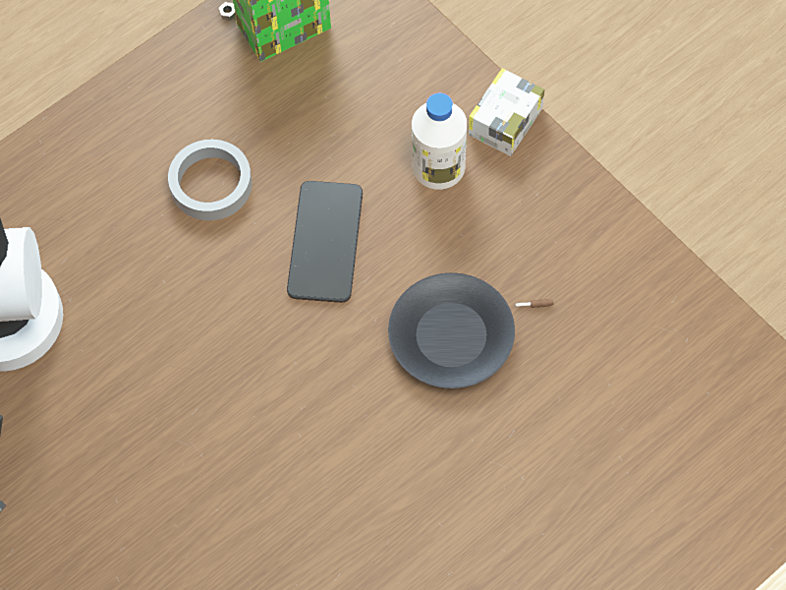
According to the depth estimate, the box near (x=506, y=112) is 2.02 m from the camera.
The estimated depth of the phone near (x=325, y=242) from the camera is 1.98 m.
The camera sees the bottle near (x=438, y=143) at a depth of 1.93 m.
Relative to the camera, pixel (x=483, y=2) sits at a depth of 3.20 m.
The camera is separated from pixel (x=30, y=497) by 1.86 m.
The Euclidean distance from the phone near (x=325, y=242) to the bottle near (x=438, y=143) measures 0.18 m.
